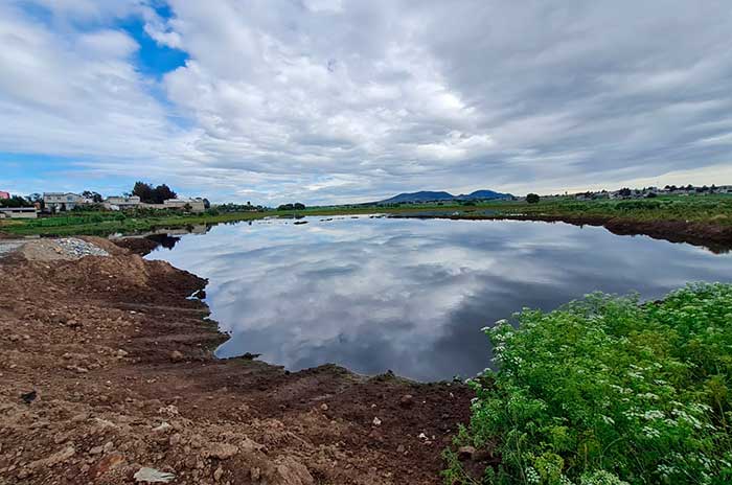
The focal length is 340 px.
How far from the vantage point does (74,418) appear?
4320 millimetres

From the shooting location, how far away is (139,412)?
5426 millimetres

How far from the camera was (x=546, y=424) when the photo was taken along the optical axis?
406 cm

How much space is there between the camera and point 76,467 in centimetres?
347

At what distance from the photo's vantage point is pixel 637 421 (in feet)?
10.2

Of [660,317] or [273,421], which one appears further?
[660,317]

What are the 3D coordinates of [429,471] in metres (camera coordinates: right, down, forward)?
(0.87, 3.17, 4.71)

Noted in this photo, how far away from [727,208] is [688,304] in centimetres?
5465

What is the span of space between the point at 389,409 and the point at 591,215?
6854cm

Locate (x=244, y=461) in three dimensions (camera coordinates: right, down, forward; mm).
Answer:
(-1382, 2486, 3869)

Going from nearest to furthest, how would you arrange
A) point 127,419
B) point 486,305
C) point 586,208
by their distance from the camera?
1. point 127,419
2. point 486,305
3. point 586,208

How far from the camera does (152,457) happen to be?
3756 millimetres

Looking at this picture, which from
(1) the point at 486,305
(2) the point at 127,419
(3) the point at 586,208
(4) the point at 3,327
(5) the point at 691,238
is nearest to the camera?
(2) the point at 127,419

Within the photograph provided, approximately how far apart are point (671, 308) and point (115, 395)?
1060cm

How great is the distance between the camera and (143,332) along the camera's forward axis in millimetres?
10352

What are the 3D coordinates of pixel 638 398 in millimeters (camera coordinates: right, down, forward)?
(2779, 1595, 3479)

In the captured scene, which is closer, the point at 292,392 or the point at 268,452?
the point at 268,452

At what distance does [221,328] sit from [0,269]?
9631 mm

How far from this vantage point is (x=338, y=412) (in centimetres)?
650

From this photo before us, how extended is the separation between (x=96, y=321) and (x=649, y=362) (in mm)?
12951

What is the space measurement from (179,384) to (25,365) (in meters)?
2.78

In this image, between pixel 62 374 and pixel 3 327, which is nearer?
pixel 62 374

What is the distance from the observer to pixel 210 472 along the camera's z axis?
3691 mm
